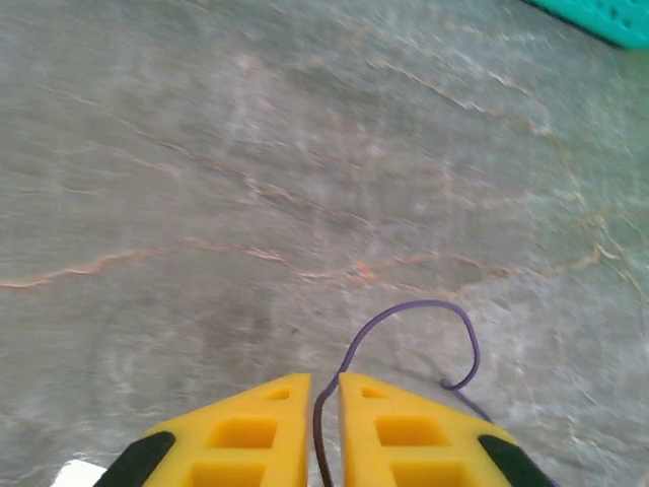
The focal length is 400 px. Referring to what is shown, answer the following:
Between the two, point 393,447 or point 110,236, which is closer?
point 393,447

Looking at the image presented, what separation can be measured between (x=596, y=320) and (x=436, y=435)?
16.7cm

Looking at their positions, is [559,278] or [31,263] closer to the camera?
[31,263]

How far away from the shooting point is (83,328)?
0.146 m

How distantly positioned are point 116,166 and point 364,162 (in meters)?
0.104

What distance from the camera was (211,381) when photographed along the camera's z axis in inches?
5.96

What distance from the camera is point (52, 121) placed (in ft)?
0.510

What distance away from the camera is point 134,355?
0.148 m

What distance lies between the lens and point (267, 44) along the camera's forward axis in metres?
0.179

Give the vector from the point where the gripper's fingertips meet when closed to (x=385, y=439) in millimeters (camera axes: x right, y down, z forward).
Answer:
(10, 0, -24)

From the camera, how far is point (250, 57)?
17.7cm

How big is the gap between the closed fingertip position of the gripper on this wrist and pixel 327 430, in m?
0.074

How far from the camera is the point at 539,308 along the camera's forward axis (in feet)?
0.607

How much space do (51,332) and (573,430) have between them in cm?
22.1

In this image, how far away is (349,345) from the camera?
16.4cm

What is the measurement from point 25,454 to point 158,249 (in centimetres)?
8.2

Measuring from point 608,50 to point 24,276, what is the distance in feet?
0.999

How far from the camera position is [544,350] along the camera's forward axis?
7.16 inches

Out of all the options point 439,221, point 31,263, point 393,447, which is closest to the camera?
point 393,447

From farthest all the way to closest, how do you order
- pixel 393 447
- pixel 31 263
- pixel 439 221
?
pixel 439 221, pixel 31 263, pixel 393 447

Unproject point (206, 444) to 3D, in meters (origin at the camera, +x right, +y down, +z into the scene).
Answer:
(-0.018, 0.032, 0.063)

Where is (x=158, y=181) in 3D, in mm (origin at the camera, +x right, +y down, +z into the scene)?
(-65, -25, 160)

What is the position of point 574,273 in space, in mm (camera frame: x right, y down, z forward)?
(124, 14, 192)

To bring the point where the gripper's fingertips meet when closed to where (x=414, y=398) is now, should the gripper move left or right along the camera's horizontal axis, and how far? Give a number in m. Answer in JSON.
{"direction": "right", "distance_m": 0.017}

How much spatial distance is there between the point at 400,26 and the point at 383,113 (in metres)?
0.048

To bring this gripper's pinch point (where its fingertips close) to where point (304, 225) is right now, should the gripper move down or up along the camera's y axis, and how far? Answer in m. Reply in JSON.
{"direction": "up", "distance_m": 0.043}

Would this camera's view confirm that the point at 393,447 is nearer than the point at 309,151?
Yes
